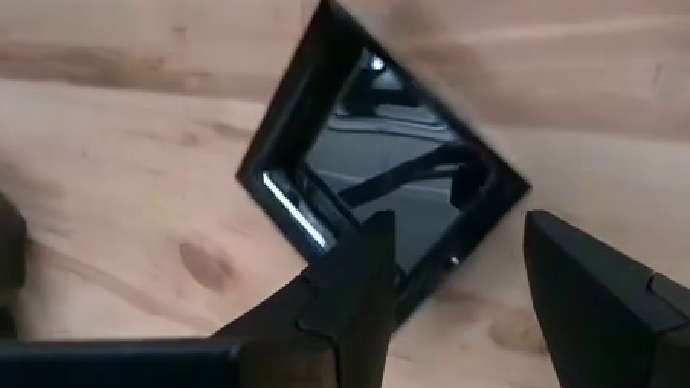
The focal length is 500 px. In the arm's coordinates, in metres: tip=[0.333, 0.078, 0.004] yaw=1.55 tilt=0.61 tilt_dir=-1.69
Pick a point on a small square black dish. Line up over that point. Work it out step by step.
Small square black dish: at (379, 174)
Where the gripper would land: (485, 214)
Offset right in the picture ~ -0.032 m
Offset up in the picture ~ 0.003 m
Picture right, in the arm's axes = (cos(yaw), sin(yaw)) = (cos(1.55), sin(1.55)) = (0.021, 1.000)
Picture up, in the arm's axes = (-sin(yaw), cos(yaw)) = (-1.000, 0.021)
Move = offset right * picture right + offset up * picture up = -0.032 * (0.021, 1.000) + 0.003 * (-1.000, 0.021) = (-0.004, -0.032) m
New position = tip + move = (0.333, 0.078) + (-0.004, -0.032) = (0.329, 0.046) m
Length of the move = sqrt((-0.004)**2 + (-0.032)**2) = 0.032 m
Lined up before the move (within 0.02 m)? 0.032 >= 0.02, so no
